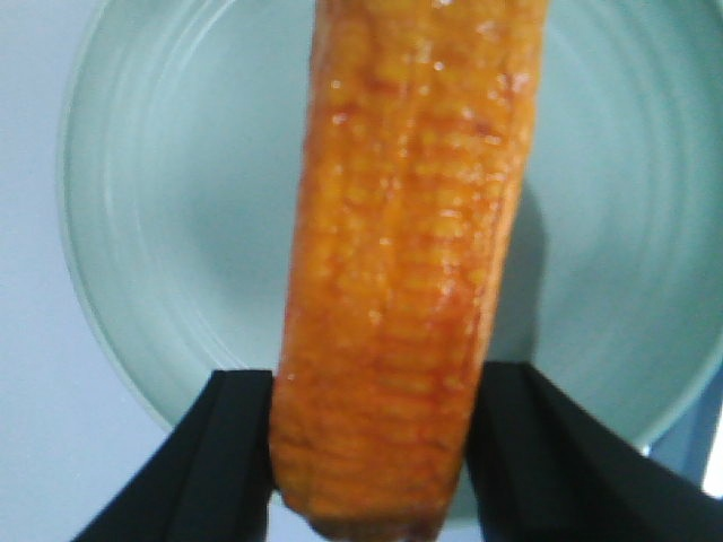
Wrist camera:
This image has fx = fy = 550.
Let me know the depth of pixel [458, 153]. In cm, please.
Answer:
8.5 cm.
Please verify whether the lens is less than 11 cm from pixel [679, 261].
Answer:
No.
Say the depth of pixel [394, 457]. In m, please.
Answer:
0.090 m.
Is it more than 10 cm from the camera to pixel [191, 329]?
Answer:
Yes.
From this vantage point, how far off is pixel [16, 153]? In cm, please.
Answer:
21.9 cm.
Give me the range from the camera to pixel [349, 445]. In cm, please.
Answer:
9.1 cm.
